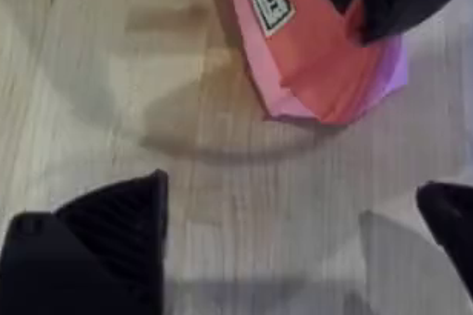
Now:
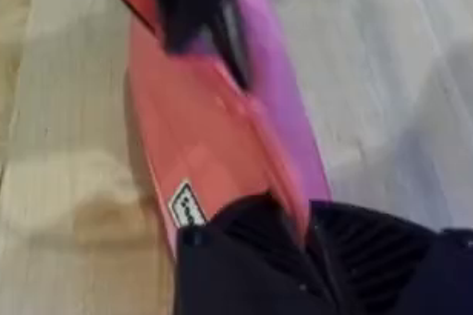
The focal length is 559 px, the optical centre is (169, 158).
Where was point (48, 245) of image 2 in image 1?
[100, 41]
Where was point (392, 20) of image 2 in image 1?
out of view
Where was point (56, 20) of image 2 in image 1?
out of view
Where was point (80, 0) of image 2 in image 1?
out of view
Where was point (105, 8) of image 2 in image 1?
out of view
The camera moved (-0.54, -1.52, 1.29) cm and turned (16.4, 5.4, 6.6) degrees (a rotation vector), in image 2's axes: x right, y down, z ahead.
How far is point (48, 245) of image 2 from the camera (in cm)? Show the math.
Match in image 1: (100, 41)
Lens distortion: small
Without the rotation = (100, 41) rotated by (-16.4, -5.4, -6.6) degrees = (43, 214)
Disparity in y = 214 - 245 = -31 px
Pixels from centre = 214 - 158 = 56 px
Depth = (focal length * move down - pixels from centre * move ahead) / disparity = (559 * (-1.52) - 56 * 1.29) / (-31) = (-849.68 - 72.24) / (-31) = -921.92 / (-31) = 29.7 cm
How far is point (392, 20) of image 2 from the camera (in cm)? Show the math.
Match in image 1: out of view, so can't triangulate
Estimated depth ≈ 39.3 cm
